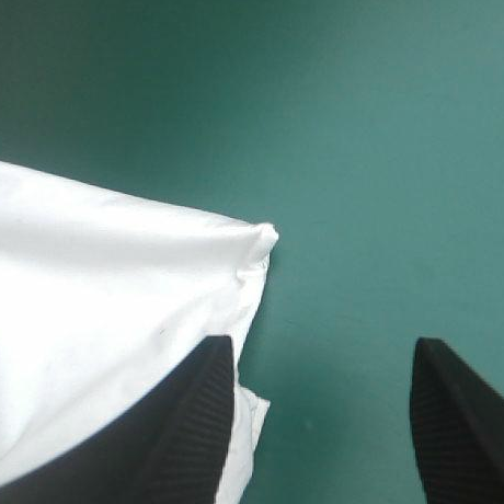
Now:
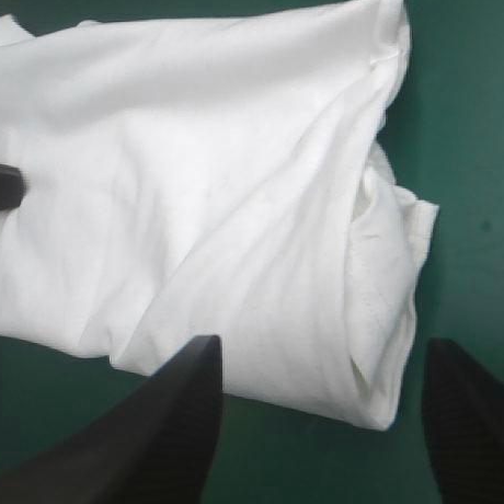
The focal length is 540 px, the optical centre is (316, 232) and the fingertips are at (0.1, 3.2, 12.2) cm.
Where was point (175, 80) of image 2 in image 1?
[30, 237]
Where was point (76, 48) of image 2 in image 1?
out of view
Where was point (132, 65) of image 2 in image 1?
out of view
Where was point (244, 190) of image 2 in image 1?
[95, 372]
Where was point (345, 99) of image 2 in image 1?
[213, 304]
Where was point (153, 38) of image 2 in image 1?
[12, 188]
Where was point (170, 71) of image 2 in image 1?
[27, 228]
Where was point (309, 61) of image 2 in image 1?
[180, 257]
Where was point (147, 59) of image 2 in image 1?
[2, 209]
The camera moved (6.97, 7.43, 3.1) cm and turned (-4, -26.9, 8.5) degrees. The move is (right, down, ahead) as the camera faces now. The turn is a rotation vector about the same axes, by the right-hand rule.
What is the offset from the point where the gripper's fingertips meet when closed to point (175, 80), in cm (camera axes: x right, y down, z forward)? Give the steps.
In image 1: (30, 237)
Lens distortion: small
Corrected for the turn = (30, 237) rotated by (4, 26.9, -8.5) degrees = (306, 220)
Parallax in y = 220 − 80 = 140 px
Pixels from centre = 220 − 232 = -12 px
Depth = (focal length × move down − pixels from centre × move ahead) / parallax = (540 × 7.43 − (-12) × 3.1) / 140 = (4012.2 − (-37.2)) / 140 = 4049.4 / 140 = 28.9 cm
Right of the camera = (x − centre x) × depth / focal length = (175 − 316) × 28.9 / 540 = -7.5 cm
Down from the camera = (y − centre y) × depth / focal length = (80 − 232) × 28.9 / 540 = -8.1 cm
From the fingertips = (right, down, depth) − fingertips = (-7.5, -8.1, 28.9) − (0.1, 3.2, 12.2) = (-7.6, -11.3, 16.7) cm
Between the fingers? no
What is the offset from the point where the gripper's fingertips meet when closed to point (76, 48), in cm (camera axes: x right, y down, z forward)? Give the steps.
In image 1: out of view, so can't triangulate
Depth ≈ 29.7 cm
Right of the camera ≈ -13.1 cm
Down from the camera ≈ -10.0 cm
From the fingertips = (right, down, depth) − fingertips = (-13.1, -10.0, 29.7) − (0.1, 3.2, 12.2) = (-13.2, -13.2, 17.5) cm
Between the fingers? no
